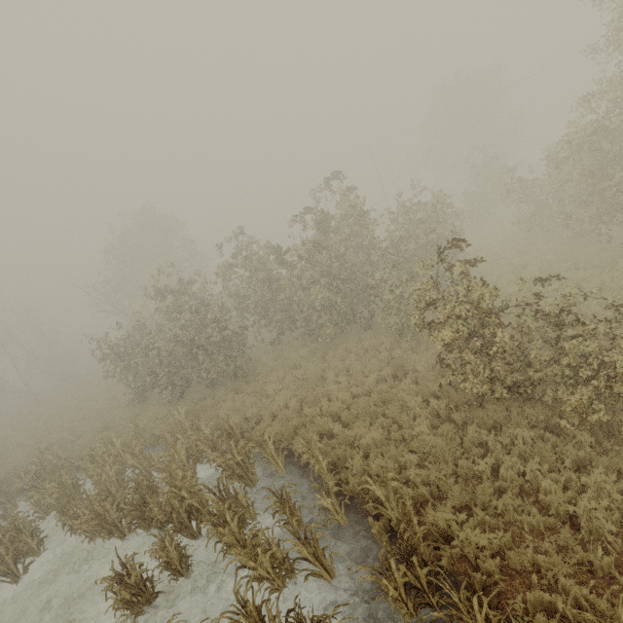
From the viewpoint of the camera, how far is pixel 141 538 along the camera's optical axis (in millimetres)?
9578

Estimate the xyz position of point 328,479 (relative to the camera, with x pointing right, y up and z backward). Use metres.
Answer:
(0.43, -4.25, -7.88)

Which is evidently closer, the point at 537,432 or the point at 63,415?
the point at 537,432

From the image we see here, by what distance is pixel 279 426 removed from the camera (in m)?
10.9

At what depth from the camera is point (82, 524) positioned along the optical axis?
9.82 meters

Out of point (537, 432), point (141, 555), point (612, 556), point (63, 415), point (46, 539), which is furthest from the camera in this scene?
point (63, 415)

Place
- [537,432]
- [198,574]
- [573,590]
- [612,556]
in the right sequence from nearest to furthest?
[573,590], [612,556], [537,432], [198,574]

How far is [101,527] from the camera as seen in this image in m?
9.50

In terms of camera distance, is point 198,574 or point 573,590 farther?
point 198,574

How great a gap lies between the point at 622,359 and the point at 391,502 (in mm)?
4898

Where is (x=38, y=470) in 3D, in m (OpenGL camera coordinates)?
(-11.72, -6.83, -13.37)

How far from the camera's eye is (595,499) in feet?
17.3

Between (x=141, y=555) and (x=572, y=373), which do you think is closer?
(x=572, y=373)

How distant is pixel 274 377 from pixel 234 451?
5.51 meters

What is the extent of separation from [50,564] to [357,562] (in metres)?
10.9

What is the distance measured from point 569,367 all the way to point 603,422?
1195 mm

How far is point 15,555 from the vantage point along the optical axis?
10414mm

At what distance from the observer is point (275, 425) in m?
10.7

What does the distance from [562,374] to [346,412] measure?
229 inches

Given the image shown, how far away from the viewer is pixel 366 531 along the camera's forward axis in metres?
6.68

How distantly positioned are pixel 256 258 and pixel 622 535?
1703cm
